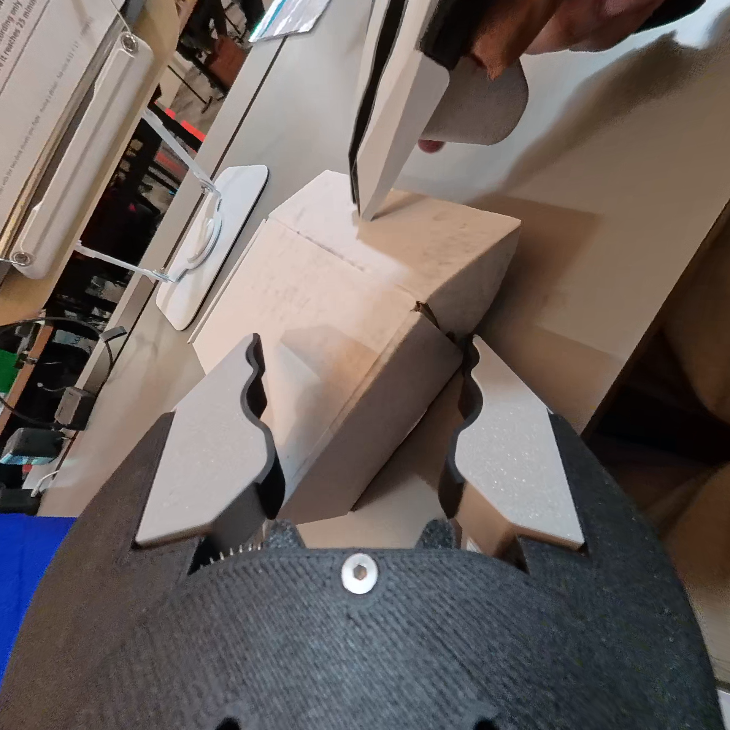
1. What is the distance between the camera and the white mailer box at (316, 284) in inches?
The depth is 5.9 inches.
2. Check whether the distance from the camera to the spot at pixel (264, 584) exceeds 0.8 inches.
Yep
3. Depth estimate for the spot at pixel (449, 18), please. I need it in inches.
It's about 3.6 inches away.
4. Which is the more distant of the spot at pixel (249, 153) and the spot at pixel (623, 461)?
The spot at pixel (249, 153), it's more distant.
5. Can you estimate how far the spot at pixel (264, 584) is from the white mailer box at (316, 284) in inches?
It comes to 5.0 inches.
6. the spot at pixel (137, 519) further than 4.9 inches from cam
Nope
